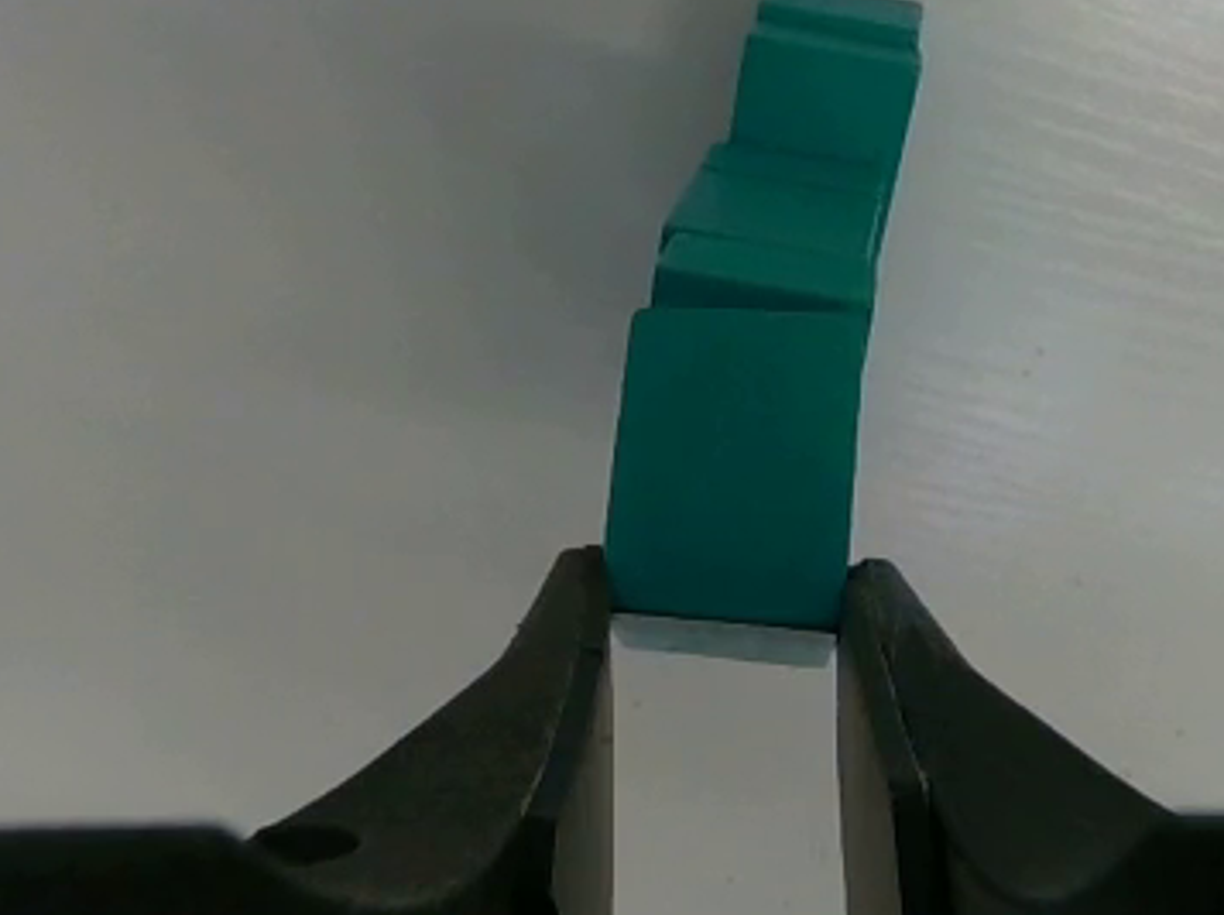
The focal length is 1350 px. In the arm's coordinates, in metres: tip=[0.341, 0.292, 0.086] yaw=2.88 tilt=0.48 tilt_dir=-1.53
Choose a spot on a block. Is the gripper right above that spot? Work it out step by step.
Block: at (742, 399)
Spot straight below the gripper: (736, 575)
Offset right in the image ~ 0.000 m
Offset up in the image ~ 0.020 m
Image right, in the arm's axes = (cos(yaw), sin(yaw)) = (cos(2.88), sin(2.88)) = (-0.966, 0.259)
Image up, in the arm's axes = (-sin(yaw), cos(yaw)) = (-0.259, -0.966)
Move = offset right * image right + offset up * image up = 0.000 * (-0.966, 0.259) + 0.020 * (-0.259, -0.966) = (-0.005, -0.019) m
New position = tip + move = (0.341, 0.292) + (-0.005, -0.019) = (0.336, 0.273) m
Distance to move = sqrt((-0.005)**2 + (-0.019)**2) = 0.01965 m
Lined up (within 0.02 m)? 0.01965 < 0.02, so yes
